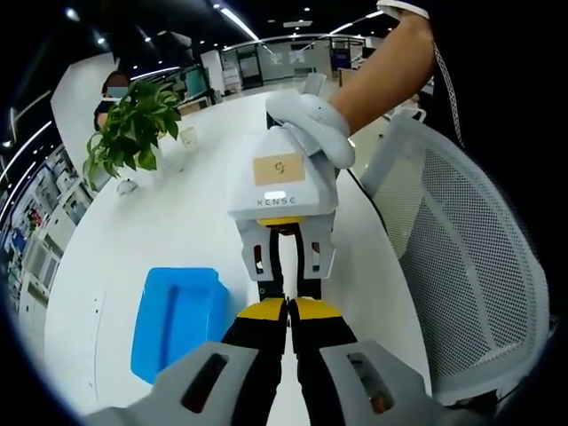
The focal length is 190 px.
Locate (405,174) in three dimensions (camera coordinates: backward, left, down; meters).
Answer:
(-0.283, -0.209, -0.071)

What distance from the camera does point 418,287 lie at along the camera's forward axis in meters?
0.226

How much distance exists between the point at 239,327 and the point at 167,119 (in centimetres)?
55.5

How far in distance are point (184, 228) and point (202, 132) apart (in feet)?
2.106

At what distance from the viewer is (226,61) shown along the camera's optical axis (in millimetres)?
3969

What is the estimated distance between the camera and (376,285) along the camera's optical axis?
0.215 metres

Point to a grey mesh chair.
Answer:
(470,267)

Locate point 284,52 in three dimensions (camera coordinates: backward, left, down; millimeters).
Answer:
(-3953, 106, -4679)

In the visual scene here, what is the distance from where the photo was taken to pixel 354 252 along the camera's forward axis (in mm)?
255

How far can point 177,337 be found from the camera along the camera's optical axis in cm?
18.6

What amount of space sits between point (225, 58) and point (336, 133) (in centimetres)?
620.6

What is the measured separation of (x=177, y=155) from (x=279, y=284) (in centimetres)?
70.1

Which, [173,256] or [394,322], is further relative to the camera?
[173,256]

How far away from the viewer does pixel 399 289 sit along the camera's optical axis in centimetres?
20.3

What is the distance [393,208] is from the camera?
0.317 m

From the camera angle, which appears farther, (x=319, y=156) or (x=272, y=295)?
(x=272, y=295)

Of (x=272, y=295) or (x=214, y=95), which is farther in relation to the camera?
(x=214, y=95)

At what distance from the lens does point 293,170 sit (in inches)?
3.58
